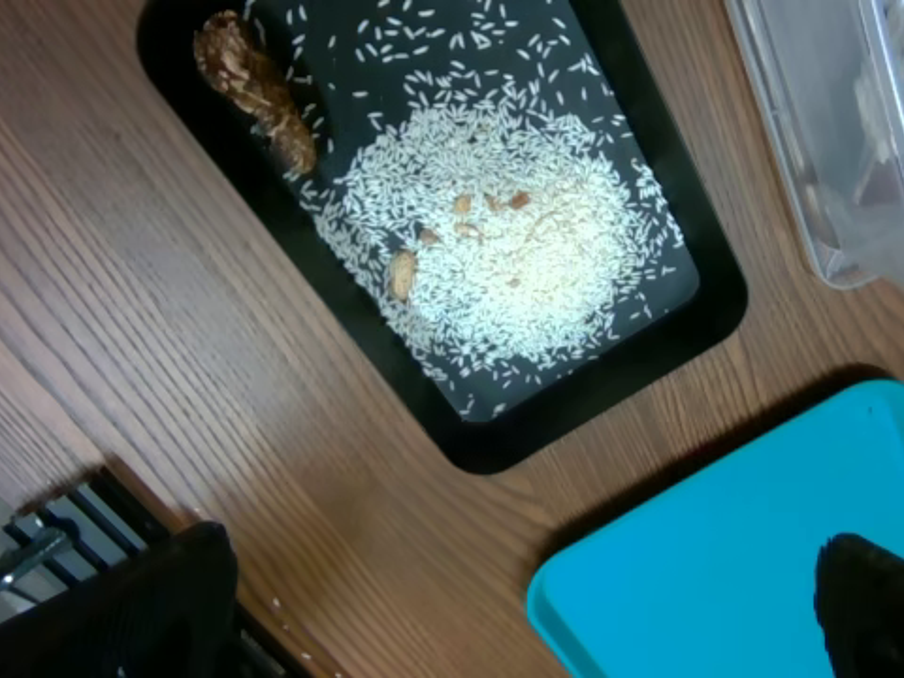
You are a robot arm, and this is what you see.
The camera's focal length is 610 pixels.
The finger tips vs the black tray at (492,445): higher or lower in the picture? Lower
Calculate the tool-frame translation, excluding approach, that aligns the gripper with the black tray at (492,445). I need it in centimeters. left by 2.3, down by 14.4
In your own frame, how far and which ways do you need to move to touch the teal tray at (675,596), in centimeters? right by 10.7, down by 29.6, forward by 25.2
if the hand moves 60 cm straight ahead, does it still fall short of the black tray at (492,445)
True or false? False
